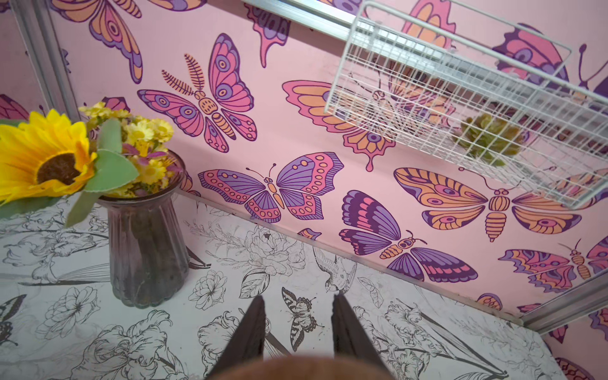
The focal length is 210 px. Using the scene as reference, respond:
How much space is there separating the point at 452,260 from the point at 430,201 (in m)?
0.18

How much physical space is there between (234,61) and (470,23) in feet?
1.16

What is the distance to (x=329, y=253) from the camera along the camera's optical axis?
507 millimetres

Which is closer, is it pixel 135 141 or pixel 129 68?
pixel 135 141

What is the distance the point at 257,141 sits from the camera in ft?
1.44

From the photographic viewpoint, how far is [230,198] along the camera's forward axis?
0.53 m

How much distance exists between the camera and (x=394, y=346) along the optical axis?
0.39 meters

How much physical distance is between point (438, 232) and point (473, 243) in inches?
3.12

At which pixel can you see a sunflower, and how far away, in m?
[64,167], 0.172 m

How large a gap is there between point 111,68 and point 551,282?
1032mm

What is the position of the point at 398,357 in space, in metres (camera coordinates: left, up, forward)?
(-0.178, -0.284, 0.379)

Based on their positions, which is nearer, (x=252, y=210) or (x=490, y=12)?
(x=490, y=12)

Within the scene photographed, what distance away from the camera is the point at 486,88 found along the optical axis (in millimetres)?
289

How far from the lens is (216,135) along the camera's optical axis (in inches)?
17.59

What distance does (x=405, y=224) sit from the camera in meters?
0.48

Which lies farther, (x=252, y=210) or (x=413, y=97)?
(x=252, y=210)

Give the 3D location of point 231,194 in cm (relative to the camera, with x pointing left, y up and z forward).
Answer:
(16.3, -1.8, 52.0)

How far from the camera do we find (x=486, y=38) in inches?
11.69
